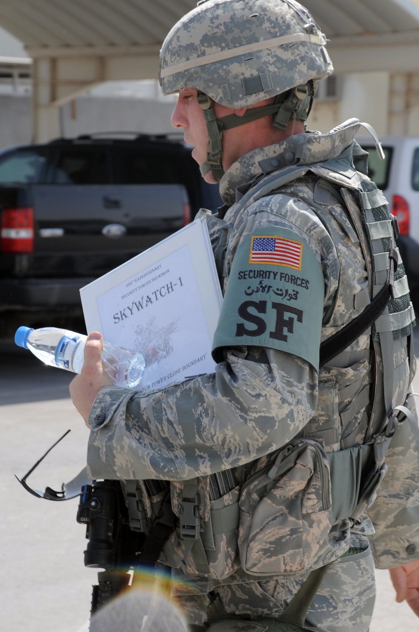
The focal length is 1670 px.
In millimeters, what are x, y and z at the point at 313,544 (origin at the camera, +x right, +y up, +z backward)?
(206, -451, -3306)

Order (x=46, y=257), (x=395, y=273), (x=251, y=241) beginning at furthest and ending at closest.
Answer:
(x=46, y=257) > (x=395, y=273) > (x=251, y=241)

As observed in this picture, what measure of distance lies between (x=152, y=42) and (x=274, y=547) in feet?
75.0

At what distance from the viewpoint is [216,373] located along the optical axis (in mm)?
3057

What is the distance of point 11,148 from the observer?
1763 cm

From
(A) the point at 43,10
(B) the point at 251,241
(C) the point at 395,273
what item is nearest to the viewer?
(B) the point at 251,241

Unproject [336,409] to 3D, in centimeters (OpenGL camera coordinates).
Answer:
(26, -19, -342)

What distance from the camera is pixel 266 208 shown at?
10.4ft

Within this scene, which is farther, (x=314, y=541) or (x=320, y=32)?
(x=320, y=32)

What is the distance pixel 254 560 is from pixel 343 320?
1.66 ft

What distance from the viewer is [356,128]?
12.2ft

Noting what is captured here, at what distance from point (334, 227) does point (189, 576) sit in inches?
31.4

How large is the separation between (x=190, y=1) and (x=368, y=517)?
19.7m

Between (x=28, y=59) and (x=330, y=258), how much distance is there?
133 feet

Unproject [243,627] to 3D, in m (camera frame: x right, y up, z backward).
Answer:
(0.07, -0.62, -3.32)

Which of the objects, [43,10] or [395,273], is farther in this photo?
[43,10]

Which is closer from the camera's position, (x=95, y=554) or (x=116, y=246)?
(x=95, y=554)

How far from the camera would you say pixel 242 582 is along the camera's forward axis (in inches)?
136

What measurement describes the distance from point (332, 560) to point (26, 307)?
31.9 feet

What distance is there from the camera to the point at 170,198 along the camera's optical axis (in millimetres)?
14399

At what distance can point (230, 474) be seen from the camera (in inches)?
132

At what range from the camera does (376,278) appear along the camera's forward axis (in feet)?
11.3

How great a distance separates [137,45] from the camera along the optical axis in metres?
26.0
